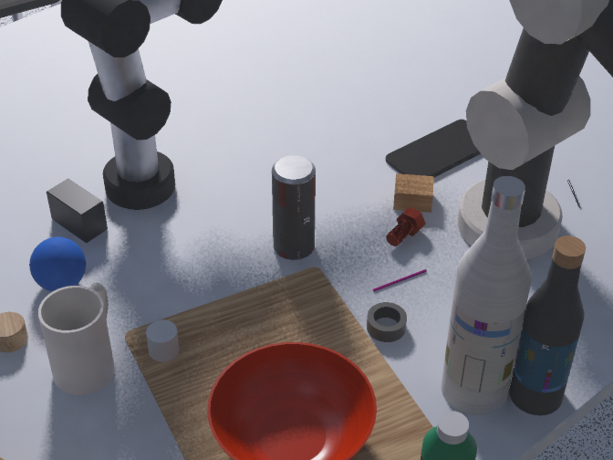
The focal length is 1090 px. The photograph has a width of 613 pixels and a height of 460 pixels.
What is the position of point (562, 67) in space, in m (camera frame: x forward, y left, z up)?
(1.199, -0.282, 0.178)

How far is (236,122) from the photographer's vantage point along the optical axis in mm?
1595

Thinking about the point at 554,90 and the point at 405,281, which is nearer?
the point at 554,90

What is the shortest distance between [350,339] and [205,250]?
236 mm

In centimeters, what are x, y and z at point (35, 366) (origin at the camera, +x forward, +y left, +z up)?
(125.6, 31.0, -15.6)

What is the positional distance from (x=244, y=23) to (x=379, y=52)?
0.231 metres

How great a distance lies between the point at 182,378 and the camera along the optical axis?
4.068 ft

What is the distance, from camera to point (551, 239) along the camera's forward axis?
1.382 meters

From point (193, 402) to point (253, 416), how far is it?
0.071 metres

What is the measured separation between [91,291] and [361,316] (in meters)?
0.325

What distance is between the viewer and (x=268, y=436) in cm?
117.6

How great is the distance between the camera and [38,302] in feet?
4.362

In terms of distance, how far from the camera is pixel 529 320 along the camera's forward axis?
113.0 cm

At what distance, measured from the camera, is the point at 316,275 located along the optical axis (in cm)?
136.2

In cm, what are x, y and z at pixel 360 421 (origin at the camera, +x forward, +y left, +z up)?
(116.0, -5.8, -20.3)

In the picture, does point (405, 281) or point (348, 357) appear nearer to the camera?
point (348, 357)

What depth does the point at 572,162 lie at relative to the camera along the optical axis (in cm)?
153.3

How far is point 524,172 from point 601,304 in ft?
0.617

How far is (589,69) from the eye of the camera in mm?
1701

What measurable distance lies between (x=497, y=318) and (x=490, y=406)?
14.5 cm
